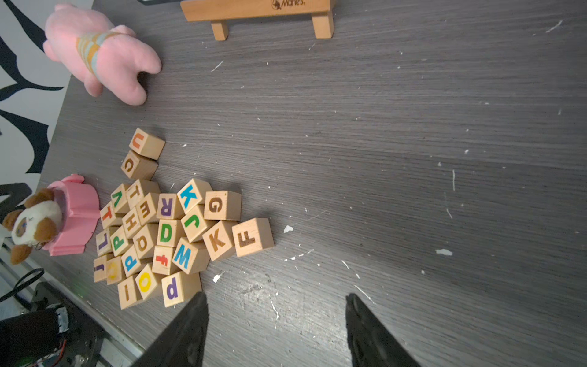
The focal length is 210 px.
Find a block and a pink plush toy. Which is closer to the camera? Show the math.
Block: at (251, 233), depth ≈ 20.3 cm
Pink plush toy: at (98, 50), depth ≈ 29.0 cm
Comparison: 20.3 < 29.0
Closer: block
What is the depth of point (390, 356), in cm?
5.7
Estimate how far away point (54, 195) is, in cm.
33.2
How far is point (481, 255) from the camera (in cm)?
15.8
